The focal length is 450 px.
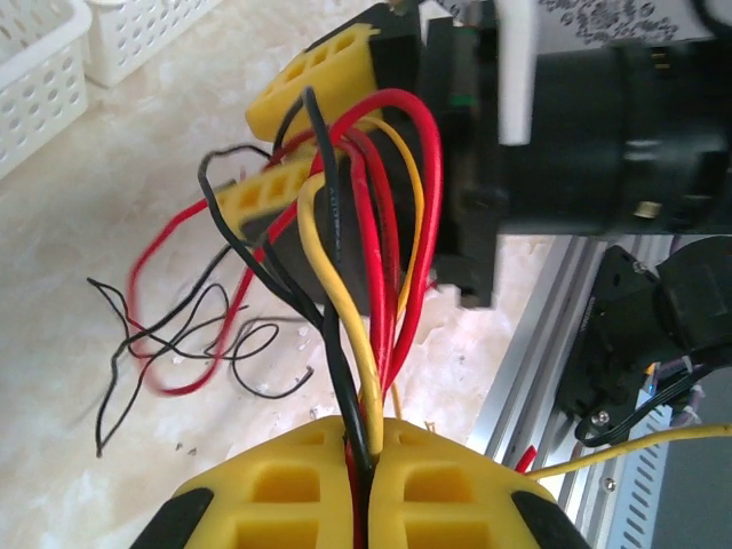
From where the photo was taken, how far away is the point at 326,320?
7.6 centimetres

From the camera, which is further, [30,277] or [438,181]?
[30,277]

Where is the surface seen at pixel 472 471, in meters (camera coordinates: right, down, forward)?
(0.018, 0.030, 0.070)

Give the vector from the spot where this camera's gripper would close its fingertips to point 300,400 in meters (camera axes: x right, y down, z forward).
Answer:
(-0.039, 0.046, 0.201)

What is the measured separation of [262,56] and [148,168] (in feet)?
0.507

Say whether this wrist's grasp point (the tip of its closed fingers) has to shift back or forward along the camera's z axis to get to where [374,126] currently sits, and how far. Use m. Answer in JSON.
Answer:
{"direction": "forward", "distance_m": 0.023}

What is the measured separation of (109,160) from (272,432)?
215 mm

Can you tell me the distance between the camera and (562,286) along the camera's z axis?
42.3 centimetres

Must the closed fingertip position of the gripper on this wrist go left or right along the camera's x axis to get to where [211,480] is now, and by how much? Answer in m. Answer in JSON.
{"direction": "left", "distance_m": 0.023}

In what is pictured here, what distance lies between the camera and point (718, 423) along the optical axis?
0.415 metres

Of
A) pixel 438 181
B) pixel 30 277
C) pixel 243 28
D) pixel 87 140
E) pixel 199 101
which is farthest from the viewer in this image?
pixel 243 28

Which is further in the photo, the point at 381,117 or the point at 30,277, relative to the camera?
the point at 30,277

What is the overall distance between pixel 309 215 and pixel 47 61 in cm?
24.1

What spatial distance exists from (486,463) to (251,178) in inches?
4.37

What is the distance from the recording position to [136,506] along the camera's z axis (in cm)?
24.1

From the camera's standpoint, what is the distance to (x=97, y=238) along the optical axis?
28.6 cm

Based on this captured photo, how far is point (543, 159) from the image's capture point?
12.3 cm

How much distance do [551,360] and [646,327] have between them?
0.078m

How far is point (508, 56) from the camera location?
0.364ft

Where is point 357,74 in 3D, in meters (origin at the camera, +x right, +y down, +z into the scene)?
(0.000, -0.072, 0.159)

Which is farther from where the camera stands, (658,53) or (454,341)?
(454,341)

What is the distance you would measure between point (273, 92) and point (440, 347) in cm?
23.5

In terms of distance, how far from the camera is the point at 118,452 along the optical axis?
0.248m

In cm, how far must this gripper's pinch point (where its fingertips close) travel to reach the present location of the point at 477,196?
6.0

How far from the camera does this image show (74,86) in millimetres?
282

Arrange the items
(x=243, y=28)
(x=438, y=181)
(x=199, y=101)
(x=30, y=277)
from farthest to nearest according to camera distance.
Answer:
(x=243, y=28) > (x=199, y=101) > (x=30, y=277) > (x=438, y=181)

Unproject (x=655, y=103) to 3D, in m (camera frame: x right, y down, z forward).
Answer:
(0.077, -0.045, 0.115)
